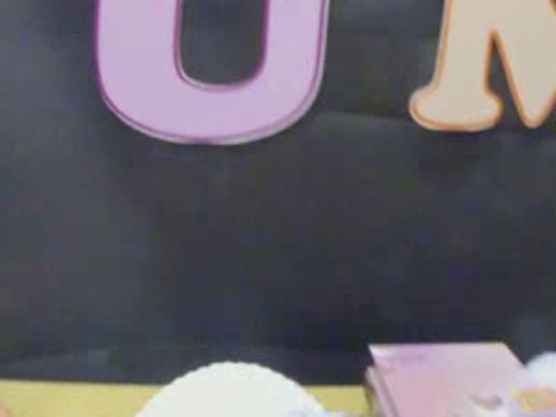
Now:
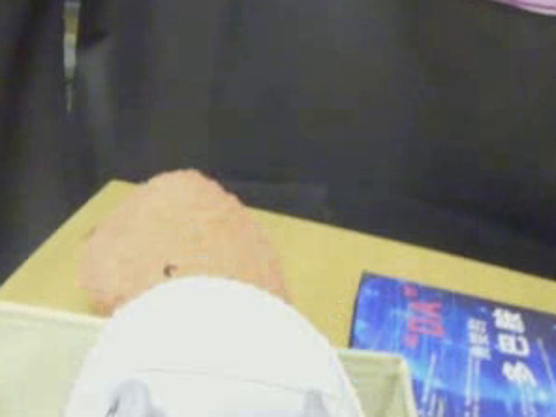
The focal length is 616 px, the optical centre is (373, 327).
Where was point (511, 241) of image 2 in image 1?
[272, 357]
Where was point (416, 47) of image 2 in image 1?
[131, 202]
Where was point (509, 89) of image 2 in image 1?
[223, 218]
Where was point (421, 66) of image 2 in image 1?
[141, 218]
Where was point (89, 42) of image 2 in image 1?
out of view
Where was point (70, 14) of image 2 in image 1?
out of view
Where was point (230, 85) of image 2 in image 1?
out of view
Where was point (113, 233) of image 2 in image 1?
out of view
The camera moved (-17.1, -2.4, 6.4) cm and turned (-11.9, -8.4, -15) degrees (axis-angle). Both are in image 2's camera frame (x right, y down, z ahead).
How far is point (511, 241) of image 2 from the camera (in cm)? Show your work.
Same point in image 1: (272, 357)
Lens distortion: too large to triangulate
Estimated depth: about 77.0 cm
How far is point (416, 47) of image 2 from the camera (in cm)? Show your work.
Same point in image 1: (131, 202)
Lens distortion: too large to triangulate
Estimated depth: about 62.1 cm
